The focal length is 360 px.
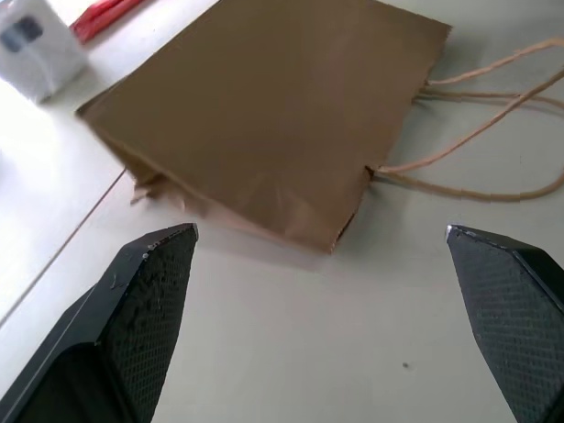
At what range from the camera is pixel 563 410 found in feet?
0.20

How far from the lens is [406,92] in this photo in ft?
0.77

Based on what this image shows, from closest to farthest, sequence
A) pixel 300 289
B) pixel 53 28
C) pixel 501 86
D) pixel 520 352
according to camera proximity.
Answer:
pixel 520 352
pixel 300 289
pixel 501 86
pixel 53 28

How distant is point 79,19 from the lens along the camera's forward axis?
425 millimetres

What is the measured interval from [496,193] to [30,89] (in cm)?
44.4

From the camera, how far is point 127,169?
0.771 feet

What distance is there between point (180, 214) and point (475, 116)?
19.3 cm

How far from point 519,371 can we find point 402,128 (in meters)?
0.18

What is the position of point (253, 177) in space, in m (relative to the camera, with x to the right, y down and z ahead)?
(-0.016, -0.019, 0.204)

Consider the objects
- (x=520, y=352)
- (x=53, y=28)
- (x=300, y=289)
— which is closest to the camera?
(x=520, y=352)

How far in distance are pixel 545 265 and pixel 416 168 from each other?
0.476 feet

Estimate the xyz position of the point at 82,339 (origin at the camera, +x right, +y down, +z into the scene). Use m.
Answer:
(-0.031, 0.020, 0.056)

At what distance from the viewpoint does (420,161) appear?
0.678 feet

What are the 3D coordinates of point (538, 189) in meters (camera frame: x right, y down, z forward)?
(0.129, -0.011, 0.179)

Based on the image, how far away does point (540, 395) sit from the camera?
0.06m

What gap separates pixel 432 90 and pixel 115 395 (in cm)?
25.0

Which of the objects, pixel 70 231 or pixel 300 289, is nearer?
pixel 300 289

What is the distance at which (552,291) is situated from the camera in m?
0.06

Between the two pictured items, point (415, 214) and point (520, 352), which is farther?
point (415, 214)

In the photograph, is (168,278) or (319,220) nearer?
(168,278)

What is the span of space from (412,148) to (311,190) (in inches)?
2.68

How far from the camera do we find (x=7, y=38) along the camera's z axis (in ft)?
1.15

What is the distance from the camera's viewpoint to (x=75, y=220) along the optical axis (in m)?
0.26
